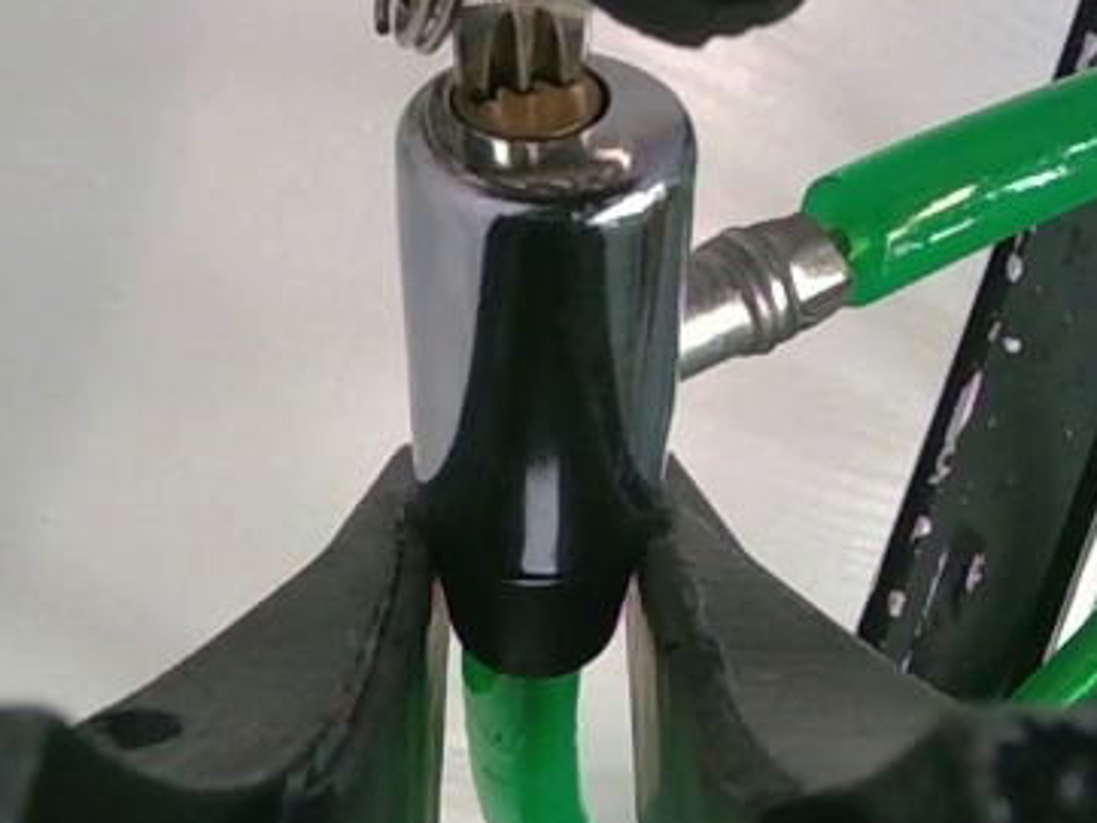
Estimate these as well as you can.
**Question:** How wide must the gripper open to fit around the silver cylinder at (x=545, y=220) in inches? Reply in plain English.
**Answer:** Edge to edge, the silver cylinder at (x=545, y=220) spans 0.8 inches.

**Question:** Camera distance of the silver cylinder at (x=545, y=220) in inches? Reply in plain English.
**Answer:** Along the camera's viewing axis, the silver cylinder at (x=545, y=220) is 3.5 inches out.

